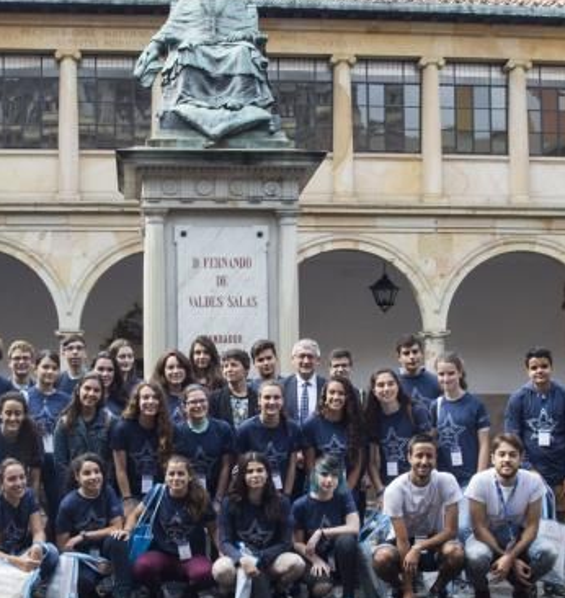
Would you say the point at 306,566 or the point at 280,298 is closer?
the point at 306,566

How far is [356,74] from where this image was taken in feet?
78.0

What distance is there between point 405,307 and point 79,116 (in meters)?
6.80

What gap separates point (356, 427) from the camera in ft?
27.0

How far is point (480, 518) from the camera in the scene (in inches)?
305

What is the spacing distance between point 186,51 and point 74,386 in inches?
137

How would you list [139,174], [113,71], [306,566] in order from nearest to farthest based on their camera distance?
[306,566]
[139,174]
[113,71]

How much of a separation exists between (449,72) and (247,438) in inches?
666

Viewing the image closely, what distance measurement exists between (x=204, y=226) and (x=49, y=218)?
12107 mm

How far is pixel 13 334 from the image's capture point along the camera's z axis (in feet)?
82.3

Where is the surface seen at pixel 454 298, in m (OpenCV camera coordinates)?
(3.10, -0.01, 26.12)

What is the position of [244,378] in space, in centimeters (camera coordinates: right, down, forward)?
(-23, 47, 851)

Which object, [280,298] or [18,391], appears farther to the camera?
[280,298]

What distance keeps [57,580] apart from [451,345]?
1896 cm

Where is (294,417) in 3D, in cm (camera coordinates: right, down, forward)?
(7, 72, 872)

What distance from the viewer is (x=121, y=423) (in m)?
8.00

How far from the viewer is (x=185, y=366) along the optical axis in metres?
8.49

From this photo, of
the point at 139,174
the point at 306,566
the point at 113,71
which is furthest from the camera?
the point at 113,71

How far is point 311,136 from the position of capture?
77.4ft

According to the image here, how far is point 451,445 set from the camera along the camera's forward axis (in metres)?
8.57

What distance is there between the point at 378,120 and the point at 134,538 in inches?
665

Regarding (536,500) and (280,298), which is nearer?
(536,500)

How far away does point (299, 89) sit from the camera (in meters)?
23.5
